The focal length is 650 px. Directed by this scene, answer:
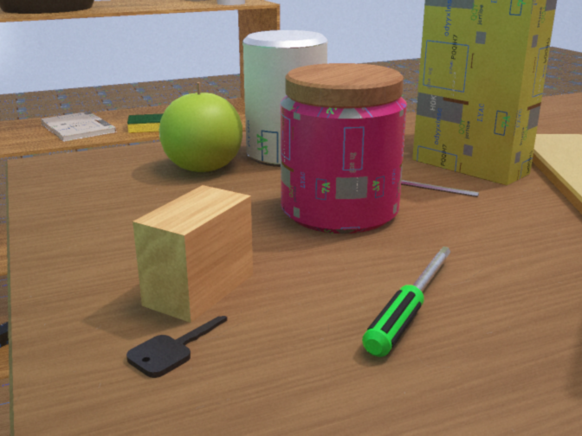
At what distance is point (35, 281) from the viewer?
391mm

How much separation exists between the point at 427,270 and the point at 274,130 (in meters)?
0.23

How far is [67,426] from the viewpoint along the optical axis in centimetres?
27.6

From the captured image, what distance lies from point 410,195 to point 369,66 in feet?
0.36

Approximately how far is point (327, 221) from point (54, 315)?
0.19m

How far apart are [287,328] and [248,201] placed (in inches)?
3.09

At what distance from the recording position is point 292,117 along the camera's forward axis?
1.419 feet

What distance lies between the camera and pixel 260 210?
1.611ft

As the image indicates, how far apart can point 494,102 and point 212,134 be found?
0.23m

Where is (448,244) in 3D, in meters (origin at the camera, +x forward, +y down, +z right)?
(0.438, 0.018, 0.105)

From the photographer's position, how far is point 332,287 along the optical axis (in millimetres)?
385

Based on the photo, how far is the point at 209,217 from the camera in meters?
0.35

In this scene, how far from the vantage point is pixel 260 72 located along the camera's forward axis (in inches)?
21.67

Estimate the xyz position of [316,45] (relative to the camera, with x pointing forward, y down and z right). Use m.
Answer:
(0.546, -0.145, 0.021)

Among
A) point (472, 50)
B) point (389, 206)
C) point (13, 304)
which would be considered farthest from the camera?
point (472, 50)

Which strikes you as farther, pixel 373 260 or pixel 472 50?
pixel 472 50

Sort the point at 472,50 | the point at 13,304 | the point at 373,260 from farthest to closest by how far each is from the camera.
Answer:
the point at 472,50
the point at 373,260
the point at 13,304

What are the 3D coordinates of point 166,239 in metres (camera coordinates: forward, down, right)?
(0.336, 0.011, -0.065)

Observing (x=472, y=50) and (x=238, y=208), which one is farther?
(x=472, y=50)

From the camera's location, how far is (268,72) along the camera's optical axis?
54.7 centimetres

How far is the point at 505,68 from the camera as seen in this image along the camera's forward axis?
50.9 cm

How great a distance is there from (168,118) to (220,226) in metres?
0.21

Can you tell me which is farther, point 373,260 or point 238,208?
point 373,260
